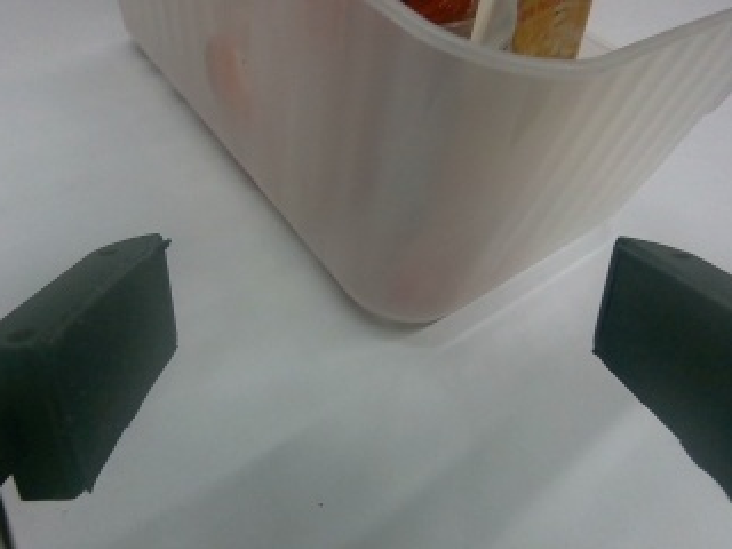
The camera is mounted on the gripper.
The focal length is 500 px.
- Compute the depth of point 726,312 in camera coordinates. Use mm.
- 71 mm
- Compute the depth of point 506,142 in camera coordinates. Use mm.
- 91 mm
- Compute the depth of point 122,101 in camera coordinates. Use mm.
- 209 mm
